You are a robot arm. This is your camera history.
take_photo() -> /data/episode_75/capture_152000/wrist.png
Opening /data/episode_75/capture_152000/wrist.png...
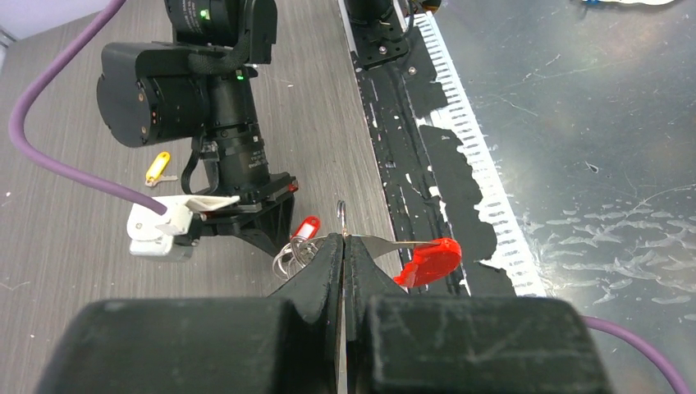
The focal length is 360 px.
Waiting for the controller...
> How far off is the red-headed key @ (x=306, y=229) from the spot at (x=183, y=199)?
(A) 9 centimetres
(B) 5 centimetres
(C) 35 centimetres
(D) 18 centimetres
(D)
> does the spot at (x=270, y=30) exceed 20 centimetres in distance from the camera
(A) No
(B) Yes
(B)
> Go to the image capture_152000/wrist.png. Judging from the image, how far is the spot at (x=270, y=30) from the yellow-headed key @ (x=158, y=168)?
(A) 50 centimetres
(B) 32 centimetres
(B)
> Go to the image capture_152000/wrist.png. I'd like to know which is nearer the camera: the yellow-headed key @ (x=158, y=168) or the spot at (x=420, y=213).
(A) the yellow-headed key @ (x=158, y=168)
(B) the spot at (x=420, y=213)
(B)
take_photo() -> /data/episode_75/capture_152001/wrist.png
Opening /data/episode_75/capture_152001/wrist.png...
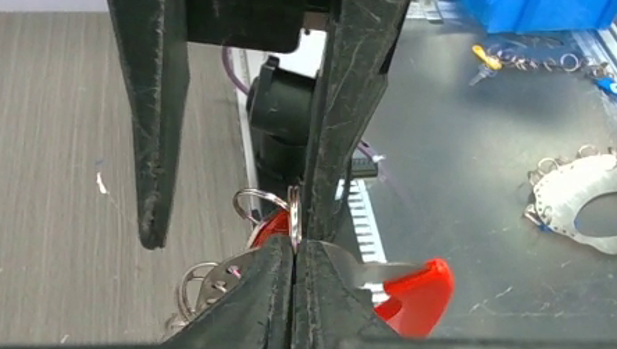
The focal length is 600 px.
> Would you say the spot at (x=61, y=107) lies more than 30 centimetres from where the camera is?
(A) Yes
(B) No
(A)
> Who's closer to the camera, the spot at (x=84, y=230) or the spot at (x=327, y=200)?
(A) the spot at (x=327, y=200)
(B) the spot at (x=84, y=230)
(A)
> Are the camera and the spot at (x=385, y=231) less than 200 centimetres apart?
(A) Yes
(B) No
(A)
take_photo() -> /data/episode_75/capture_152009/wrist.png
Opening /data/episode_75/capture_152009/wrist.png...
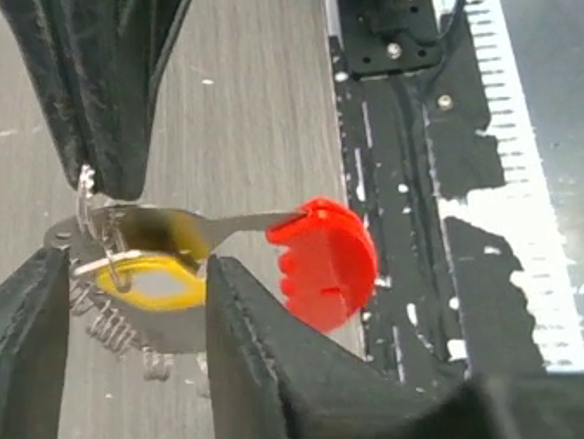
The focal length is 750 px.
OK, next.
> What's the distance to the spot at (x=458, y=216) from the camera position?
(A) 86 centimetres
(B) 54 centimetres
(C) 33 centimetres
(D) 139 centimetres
(B)
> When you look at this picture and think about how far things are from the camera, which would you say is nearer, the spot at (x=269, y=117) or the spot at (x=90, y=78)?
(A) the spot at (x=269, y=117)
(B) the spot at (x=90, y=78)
(B)
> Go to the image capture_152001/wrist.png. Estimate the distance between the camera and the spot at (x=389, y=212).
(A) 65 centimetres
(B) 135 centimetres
(A)
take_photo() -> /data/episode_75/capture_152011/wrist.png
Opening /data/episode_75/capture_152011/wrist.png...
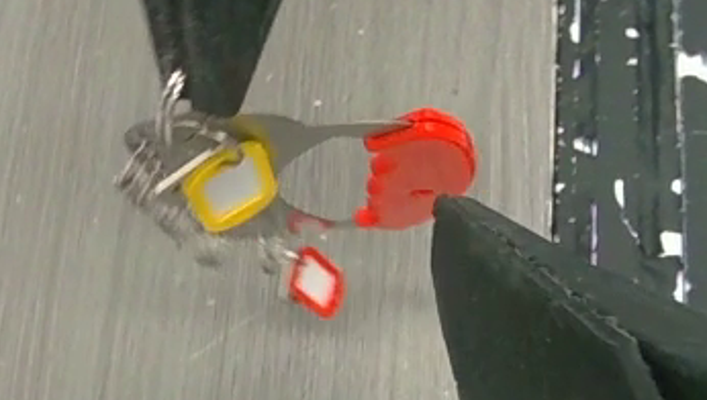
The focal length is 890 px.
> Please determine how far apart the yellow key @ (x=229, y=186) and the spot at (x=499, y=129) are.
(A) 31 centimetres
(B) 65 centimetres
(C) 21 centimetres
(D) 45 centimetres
(A)
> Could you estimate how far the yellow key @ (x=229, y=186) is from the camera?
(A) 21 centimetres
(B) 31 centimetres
(A)
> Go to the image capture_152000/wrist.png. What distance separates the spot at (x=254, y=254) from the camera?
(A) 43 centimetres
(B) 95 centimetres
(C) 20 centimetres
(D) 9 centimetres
(A)
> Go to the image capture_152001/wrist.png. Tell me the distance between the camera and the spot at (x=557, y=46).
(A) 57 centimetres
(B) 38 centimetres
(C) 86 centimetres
(C)
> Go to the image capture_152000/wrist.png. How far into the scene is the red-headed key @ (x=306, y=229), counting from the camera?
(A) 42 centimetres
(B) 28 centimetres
(A)
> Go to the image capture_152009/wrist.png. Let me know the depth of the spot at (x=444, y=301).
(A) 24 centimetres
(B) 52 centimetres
(B)
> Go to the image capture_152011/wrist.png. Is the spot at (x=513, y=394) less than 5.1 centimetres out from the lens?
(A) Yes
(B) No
(B)
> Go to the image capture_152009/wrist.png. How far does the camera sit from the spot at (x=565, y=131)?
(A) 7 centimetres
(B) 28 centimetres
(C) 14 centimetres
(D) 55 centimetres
(D)
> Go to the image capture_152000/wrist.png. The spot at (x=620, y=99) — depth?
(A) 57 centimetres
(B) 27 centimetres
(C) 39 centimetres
(C)
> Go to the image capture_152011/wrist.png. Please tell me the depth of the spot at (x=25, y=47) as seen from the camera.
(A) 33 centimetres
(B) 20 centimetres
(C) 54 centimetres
(C)
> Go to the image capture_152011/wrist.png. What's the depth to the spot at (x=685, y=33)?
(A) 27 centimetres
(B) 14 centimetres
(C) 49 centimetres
(C)
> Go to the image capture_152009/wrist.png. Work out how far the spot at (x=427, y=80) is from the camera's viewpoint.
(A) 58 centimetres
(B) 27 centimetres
(A)
